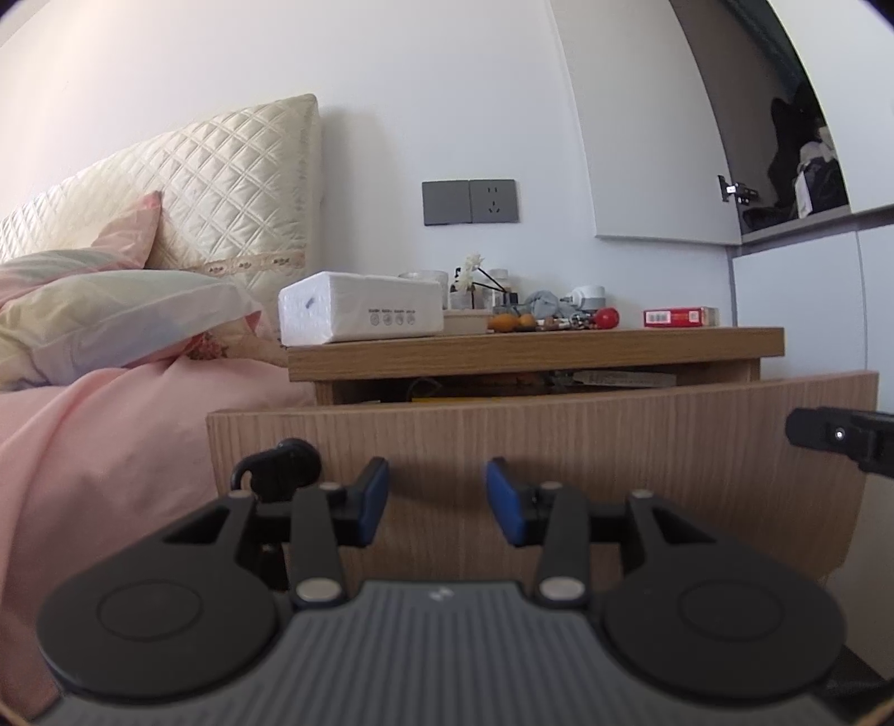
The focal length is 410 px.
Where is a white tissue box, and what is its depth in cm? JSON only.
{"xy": [330, 306], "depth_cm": 30.6}
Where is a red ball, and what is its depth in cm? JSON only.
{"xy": [607, 319], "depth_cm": 48.8}
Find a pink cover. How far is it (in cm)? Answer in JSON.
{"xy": [107, 457], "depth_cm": 17.4}
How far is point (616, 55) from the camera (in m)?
0.63
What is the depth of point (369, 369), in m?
0.27
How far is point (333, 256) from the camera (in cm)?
70.2
